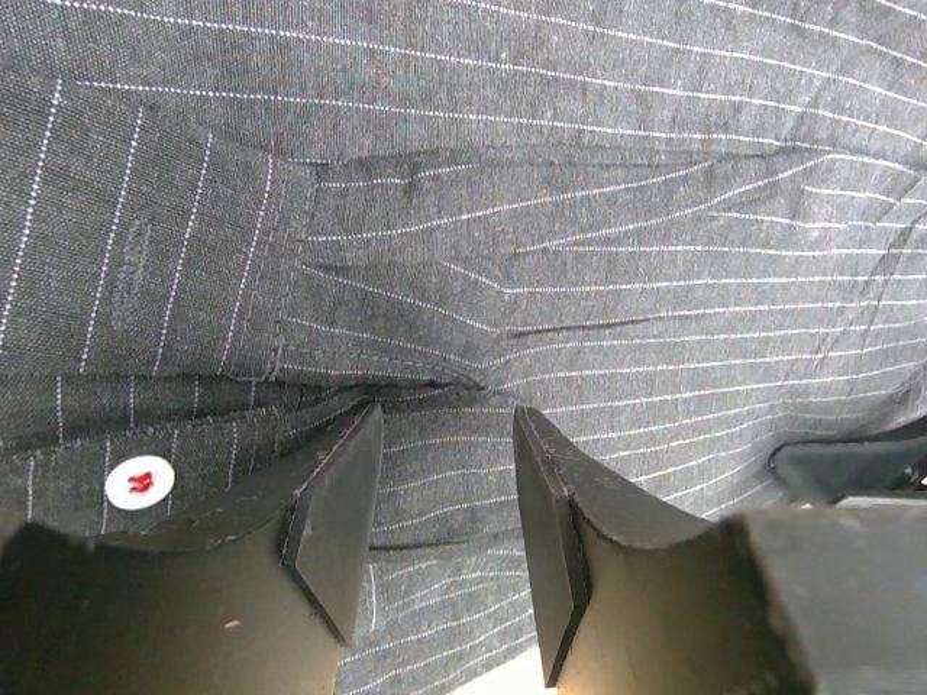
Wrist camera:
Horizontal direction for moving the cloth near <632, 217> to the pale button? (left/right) Left.
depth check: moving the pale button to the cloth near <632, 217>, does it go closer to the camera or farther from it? Farther.
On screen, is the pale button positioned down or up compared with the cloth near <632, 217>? Down.
